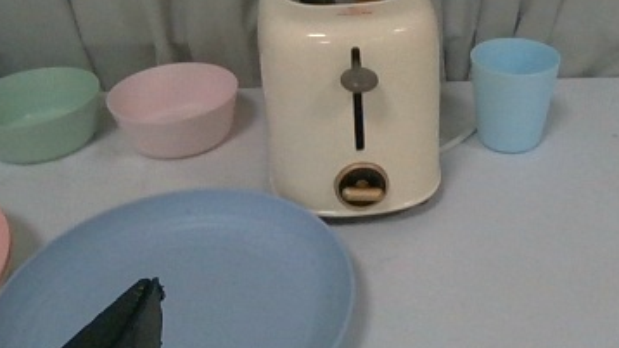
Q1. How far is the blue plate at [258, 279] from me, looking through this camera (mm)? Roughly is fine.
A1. ~479 mm.

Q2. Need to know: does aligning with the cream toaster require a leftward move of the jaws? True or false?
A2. True.

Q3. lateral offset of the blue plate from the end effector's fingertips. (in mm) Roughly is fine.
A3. 80 mm left.

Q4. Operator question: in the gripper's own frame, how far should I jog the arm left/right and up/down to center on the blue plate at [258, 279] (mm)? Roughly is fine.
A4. 80 mm left, 261 mm down.

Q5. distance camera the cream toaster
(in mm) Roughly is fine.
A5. ~463 mm.

